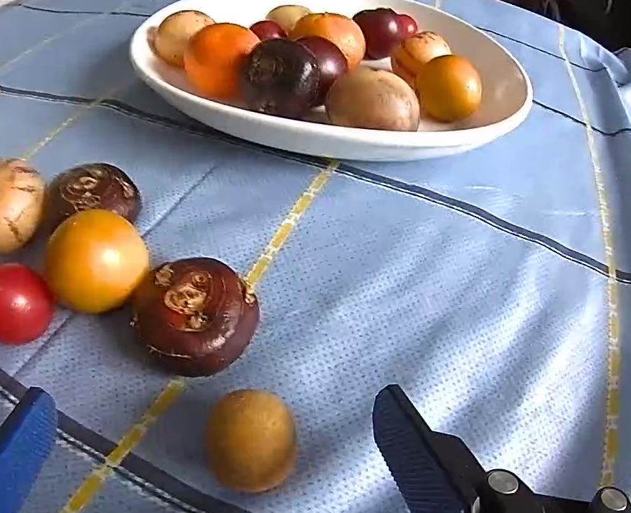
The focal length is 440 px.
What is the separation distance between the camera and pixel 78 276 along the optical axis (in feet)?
0.421

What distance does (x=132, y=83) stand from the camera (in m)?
0.265

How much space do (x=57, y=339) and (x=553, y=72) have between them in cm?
45.3

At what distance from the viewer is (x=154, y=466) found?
0.380ft

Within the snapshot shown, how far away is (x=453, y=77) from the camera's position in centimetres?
22.1

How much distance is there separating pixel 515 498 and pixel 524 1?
4.234 feet

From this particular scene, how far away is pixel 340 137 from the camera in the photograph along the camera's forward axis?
176 millimetres

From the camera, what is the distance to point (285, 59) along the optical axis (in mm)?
197

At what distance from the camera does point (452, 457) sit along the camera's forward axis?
83mm

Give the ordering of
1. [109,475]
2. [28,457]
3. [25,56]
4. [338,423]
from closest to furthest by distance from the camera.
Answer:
1. [28,457]
2. [109,475]
3. [338,423]
4. [25,56]

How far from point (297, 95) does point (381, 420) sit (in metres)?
0.149

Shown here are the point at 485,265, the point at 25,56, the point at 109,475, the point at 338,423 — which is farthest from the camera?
the point at 25,56

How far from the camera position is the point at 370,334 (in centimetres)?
15.8

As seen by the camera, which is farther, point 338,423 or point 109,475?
point 338,423

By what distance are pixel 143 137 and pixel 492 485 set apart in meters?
0.227

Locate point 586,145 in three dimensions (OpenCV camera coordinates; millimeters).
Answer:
(204, -80, 274)

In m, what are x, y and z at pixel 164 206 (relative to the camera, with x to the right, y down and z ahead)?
(-0.067, -0.023, 0.188)

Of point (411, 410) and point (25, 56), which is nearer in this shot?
point (411, 410)

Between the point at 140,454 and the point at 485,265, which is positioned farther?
the point at 485,265

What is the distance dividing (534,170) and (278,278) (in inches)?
6.89

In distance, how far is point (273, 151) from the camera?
0.222 m

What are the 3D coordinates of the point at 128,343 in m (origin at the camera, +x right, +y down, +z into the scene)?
(-0.065, 0.031, 0.143)

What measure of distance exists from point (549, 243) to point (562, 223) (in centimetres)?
2.2
